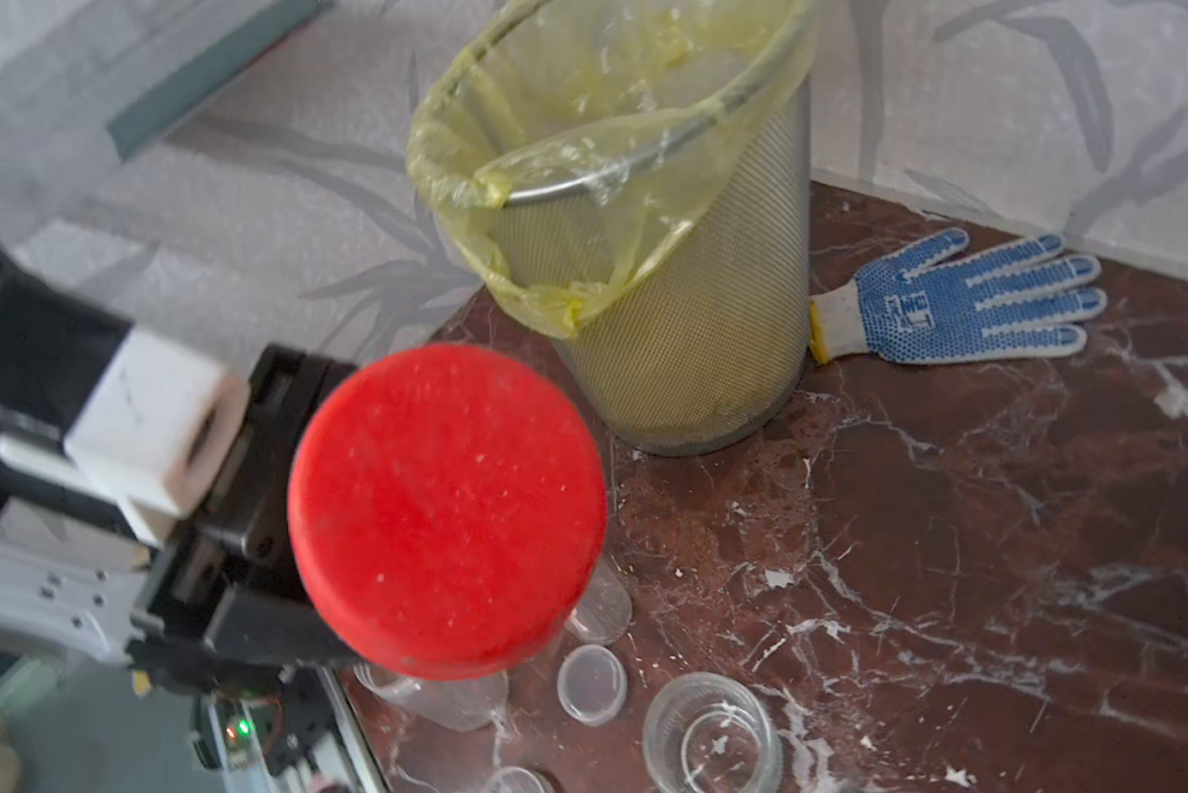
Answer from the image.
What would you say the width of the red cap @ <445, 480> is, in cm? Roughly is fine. 6
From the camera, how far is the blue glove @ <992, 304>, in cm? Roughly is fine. 48
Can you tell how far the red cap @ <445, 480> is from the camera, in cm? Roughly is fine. 11
